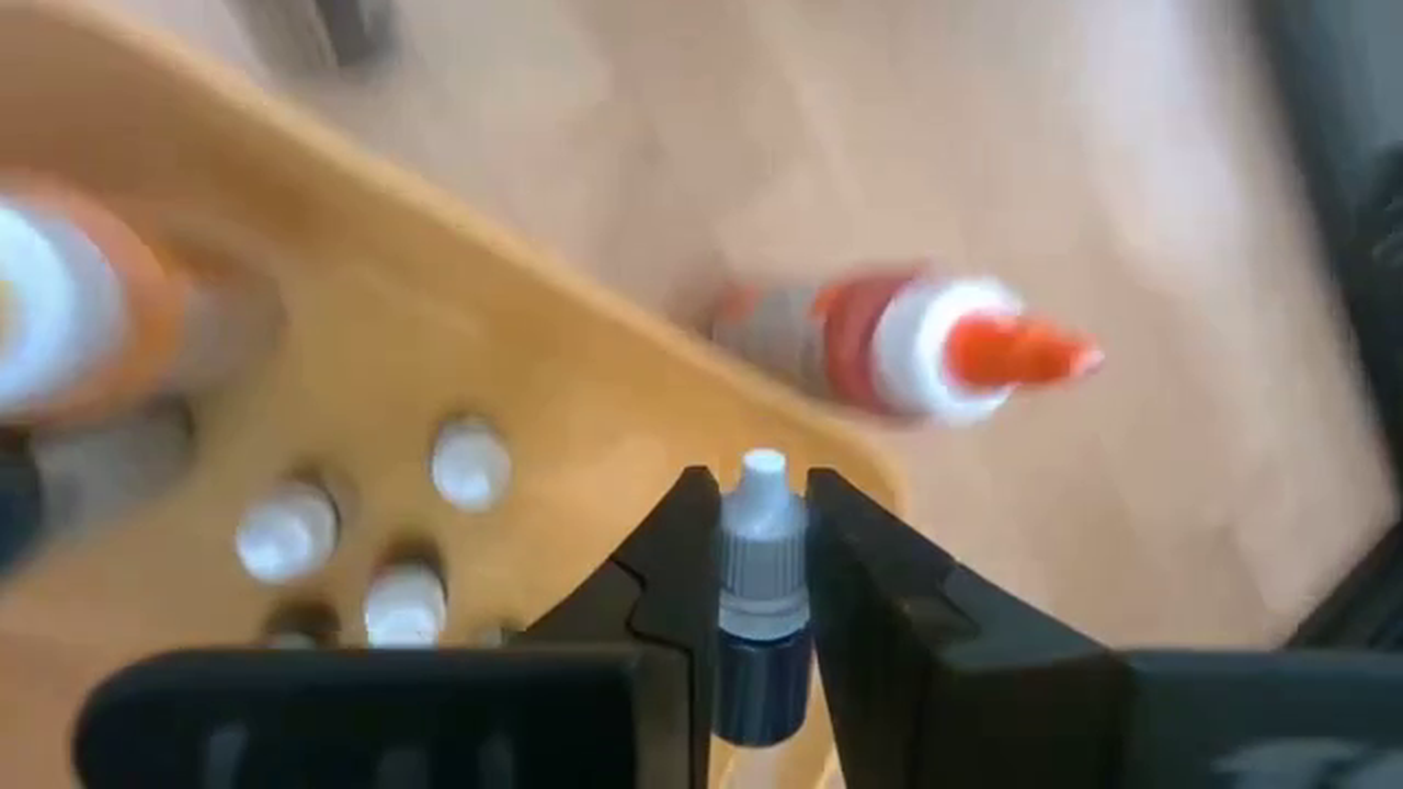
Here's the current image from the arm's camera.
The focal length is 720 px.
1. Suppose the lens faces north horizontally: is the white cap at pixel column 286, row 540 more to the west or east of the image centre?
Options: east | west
west
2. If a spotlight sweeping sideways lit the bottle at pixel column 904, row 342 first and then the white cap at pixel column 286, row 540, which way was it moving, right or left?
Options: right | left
left
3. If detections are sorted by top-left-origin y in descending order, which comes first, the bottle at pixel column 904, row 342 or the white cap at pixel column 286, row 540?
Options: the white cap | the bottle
the white cap
